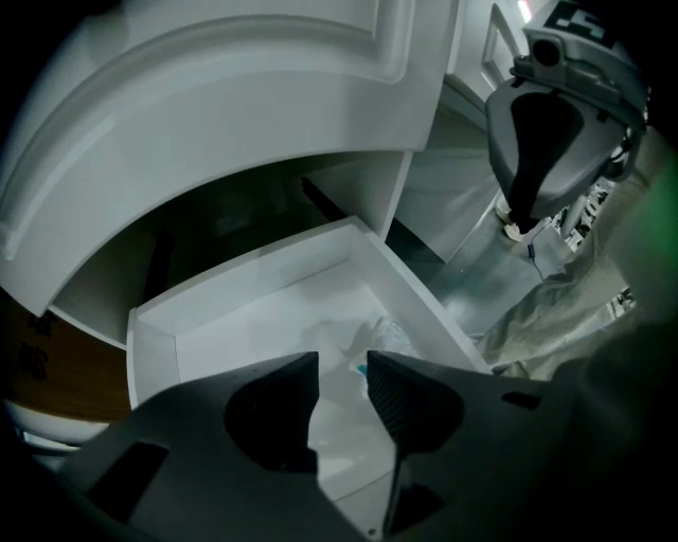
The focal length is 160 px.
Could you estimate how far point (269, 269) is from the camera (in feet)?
0.648

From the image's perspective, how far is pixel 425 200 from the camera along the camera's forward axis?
70.0 cm

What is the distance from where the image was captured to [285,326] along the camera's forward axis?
21.4 cm

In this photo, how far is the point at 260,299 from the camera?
0.231m

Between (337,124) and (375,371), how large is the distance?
0.145m

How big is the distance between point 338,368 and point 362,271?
0.474 feet

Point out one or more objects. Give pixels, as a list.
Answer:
- white drawer (154, 343)

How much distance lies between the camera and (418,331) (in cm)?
17.7

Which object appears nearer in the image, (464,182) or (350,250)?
(350,250)

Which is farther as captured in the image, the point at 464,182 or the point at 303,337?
the point at 464,182

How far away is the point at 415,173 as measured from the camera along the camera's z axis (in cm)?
67.6

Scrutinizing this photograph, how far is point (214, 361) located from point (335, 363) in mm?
171

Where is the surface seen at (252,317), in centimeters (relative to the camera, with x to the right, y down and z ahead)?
(-13.1, 6.9, 21.6)

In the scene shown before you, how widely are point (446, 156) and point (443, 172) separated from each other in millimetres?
71

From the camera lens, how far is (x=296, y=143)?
7.1cm

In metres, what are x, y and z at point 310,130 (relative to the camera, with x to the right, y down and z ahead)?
(-0.016, -0.076, 0.069)

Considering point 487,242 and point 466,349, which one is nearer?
point 466,349

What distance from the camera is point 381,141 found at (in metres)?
0.094
